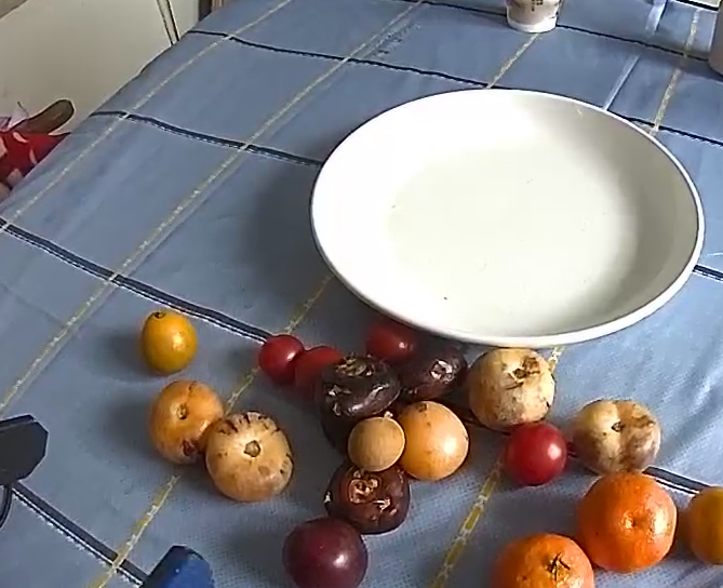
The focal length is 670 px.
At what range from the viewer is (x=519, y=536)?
30.4cm

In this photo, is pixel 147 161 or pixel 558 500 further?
pixel 147 161

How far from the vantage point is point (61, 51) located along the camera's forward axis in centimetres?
140.0

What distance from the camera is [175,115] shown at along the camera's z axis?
617 mm

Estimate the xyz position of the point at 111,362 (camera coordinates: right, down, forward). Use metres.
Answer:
(-0.168, 0.042, 0.421)

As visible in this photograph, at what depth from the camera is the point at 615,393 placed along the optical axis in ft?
1.15

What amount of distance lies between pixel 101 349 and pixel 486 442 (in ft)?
0.87

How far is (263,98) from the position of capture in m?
0.62

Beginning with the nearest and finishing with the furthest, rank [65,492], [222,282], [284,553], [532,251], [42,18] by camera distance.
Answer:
[284,553] < [65,492] < [532,251] < [222,282] < [42,18]

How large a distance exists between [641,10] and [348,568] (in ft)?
2.25

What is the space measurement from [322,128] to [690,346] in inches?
13.95

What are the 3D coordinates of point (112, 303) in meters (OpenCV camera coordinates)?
(-0.180, 0.003, 0.458)

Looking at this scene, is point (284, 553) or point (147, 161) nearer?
point (284, 553)

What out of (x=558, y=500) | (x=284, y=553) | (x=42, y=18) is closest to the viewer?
(x=284, y=553)

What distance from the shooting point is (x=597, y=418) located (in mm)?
312

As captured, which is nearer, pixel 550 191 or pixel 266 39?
pixel 550 191

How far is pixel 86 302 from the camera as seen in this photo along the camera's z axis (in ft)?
1.52

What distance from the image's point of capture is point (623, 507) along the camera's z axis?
0.872 feet

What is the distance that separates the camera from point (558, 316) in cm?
38.2

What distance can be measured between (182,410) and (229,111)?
350mm

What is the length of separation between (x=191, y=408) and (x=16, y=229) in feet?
1.02

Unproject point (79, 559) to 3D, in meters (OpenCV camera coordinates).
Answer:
(-0.163, 0.140, 0.327)

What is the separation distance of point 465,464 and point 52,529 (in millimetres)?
242
